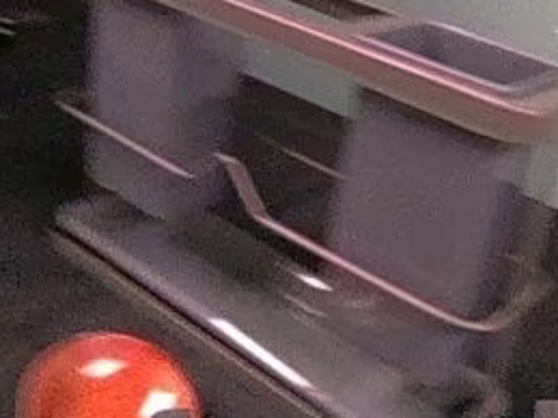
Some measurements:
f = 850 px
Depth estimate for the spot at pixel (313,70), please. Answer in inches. 41.2 in
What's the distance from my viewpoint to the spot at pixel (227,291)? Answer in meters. 0.420 m
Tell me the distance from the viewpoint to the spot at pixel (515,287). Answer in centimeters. 30.8 cm
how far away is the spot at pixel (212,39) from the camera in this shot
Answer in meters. 0.374 m
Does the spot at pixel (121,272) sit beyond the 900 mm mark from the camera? no
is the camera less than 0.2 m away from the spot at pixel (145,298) no
